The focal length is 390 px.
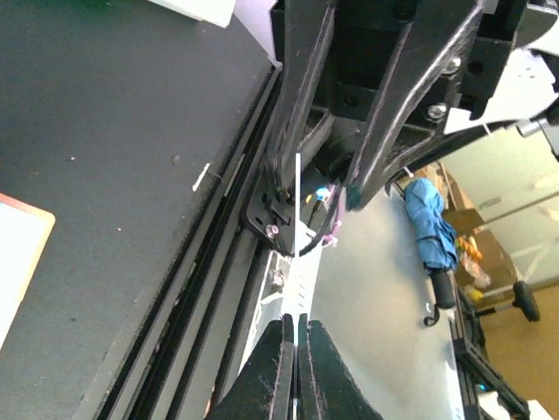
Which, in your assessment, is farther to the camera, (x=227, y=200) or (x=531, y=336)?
(x=531, y=336)

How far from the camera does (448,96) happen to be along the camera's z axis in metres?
0.15

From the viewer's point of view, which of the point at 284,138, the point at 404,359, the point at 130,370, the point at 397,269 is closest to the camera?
the point at 284,138

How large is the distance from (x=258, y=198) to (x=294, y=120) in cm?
29.4

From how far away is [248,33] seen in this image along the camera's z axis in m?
0.60

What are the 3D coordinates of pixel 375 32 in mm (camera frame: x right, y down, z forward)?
(38, -70, 151)

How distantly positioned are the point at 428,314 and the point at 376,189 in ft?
1.99

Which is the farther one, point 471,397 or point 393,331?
point 471,397

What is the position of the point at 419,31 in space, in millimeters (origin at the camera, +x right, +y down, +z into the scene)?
(45, -57, 122)

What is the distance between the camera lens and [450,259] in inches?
28.15

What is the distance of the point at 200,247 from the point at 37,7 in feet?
0.78

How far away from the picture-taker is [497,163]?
9.963 ft

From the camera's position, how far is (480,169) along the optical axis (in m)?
3.10

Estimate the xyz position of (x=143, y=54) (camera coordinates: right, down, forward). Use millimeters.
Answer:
(-135, -156, 391)

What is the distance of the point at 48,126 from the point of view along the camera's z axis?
0.920ft

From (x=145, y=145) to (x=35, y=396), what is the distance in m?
0.20

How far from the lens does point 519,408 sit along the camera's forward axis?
73.7 centimetres

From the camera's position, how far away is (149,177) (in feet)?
1.09

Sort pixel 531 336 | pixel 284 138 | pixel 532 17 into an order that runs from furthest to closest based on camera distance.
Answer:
pixel 531 336 → pixel 532 17 → pixel 284 138

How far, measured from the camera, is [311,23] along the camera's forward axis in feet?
0.43

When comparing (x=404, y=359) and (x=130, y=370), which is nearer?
(x=130, y=370)

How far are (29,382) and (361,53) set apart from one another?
23.4 centimetres

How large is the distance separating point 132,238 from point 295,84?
212 millimetres
